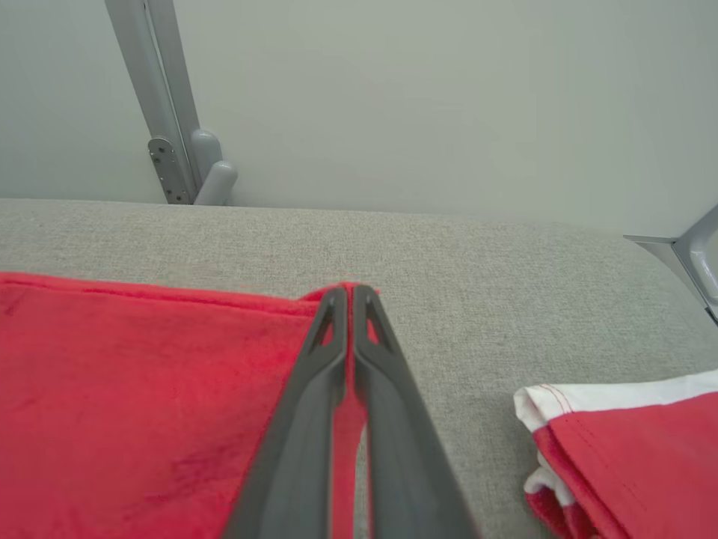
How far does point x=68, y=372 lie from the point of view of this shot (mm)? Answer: The camera is 162 mm from point x=68, y=372.
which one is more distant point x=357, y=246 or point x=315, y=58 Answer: Point x=315, y=58 sits farther back.
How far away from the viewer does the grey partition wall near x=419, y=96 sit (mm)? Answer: Close to 512 mm.
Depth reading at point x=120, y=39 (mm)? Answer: About 413 mm.
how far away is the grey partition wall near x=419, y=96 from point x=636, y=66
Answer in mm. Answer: That's roughly 292 mm.
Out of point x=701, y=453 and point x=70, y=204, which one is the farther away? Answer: Probably point x=70, y=204.
